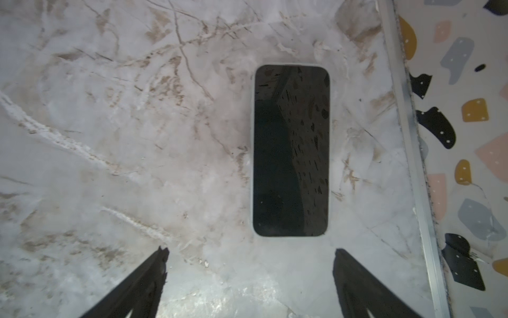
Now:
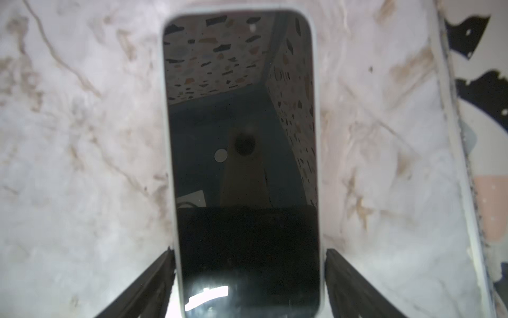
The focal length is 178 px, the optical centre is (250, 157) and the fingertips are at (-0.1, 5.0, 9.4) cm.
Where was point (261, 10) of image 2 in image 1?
[304, 66]
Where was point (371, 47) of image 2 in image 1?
[361, 88]
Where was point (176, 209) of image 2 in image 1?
[252, 163]
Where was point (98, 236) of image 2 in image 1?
[203, 177]
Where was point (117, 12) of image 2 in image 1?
[227, 58]
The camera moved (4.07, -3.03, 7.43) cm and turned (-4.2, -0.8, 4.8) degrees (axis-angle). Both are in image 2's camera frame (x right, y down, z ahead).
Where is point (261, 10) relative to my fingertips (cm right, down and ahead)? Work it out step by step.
Same point in image 1: (304, 66)
Lens distortion: small
Without the rotation = (304, 66) rotated by (4.2, 0.8, -4.8) degrees = (300, 44)
Parallax in x = 300 - 261 = 39 px
Pixels from centre = 300 - 250 = 50 px
Depth = (focal length * move right - pixels from centre * move ahead) / parallax = (178 * 4.07 - 50 * 7.43) / 39 = (724.46 - 371.5) / 39 = 352.96 / 39 = 9.1 cm
Right of the camera ≈ 0.5 cm
Down from the camera ≈ -7.0 cm
Offset = (right, down, depth) - fingertips = (0.5, -7.0, 9.1) - (-0.1, 5.0, 9.4) = (0.6, -12.0, -0.3) cm
Between the fingers? no
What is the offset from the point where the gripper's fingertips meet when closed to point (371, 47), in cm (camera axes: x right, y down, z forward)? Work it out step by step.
Same point in image 1: (361, 88)
Lens distortion: small, but non-square pixels can throw off triangulation
Depth ≈ 9.8 cm
Right of the camera ≈ 6.7 cm
Down from the camera ≈ -5.6 cm
Offset = (right, down, depth) - fingertips = (6.7, -5.6, 9.8) - (-0.1, 5.0, 9.4) = (6.8, -10.6, 0.4) cm
Between the fingers? no
